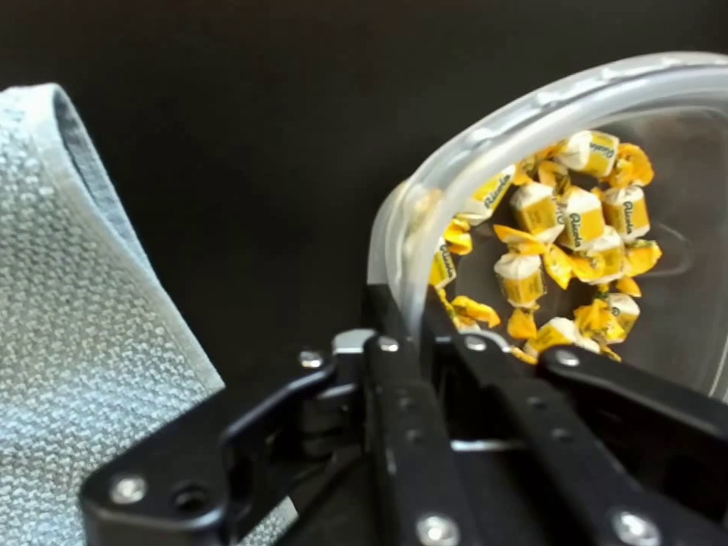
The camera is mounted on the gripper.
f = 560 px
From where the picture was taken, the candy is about 0.201 metres away.
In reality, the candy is 0.015 metres wide.
